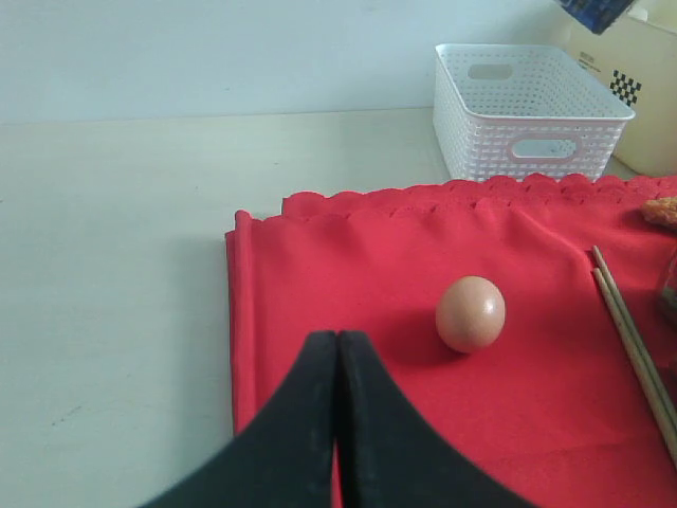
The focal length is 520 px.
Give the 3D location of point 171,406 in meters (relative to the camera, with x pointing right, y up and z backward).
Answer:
(-0.099, -0.106, -0.315)

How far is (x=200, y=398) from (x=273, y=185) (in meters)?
0.250

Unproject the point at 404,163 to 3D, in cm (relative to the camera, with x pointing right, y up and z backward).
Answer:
(7.3, 7.2, -55.9)

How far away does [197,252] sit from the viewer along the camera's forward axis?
1.421 ft

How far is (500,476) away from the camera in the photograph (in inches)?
10.92

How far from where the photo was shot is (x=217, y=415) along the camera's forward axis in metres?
0.310

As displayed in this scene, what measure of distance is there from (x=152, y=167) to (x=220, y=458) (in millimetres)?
520

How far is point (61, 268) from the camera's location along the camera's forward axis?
41.5cm

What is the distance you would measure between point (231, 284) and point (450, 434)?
0.188 m

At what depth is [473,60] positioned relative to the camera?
2.055ft

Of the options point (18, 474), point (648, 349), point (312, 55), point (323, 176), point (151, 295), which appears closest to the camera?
point (18, 474)

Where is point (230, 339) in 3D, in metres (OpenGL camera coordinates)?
(-0.072, -0.074, -0.355)

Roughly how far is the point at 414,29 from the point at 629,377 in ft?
1.484

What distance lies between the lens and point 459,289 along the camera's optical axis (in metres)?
0.335

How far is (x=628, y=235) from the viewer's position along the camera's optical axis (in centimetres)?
44.7

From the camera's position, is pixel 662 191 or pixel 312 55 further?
pixel 312 55

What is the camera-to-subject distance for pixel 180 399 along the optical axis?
0.319 meters

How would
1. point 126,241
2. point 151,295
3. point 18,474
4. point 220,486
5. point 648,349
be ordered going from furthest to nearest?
point 126,241, point 151,295, point 648,349, point 18,474, point 220,486

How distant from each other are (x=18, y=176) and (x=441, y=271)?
0.428 m

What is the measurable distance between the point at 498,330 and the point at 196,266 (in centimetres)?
23.6

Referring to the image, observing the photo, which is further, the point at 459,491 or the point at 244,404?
the point at 244,404

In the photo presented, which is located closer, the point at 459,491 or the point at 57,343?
the point at 459,491

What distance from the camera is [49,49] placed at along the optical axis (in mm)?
577
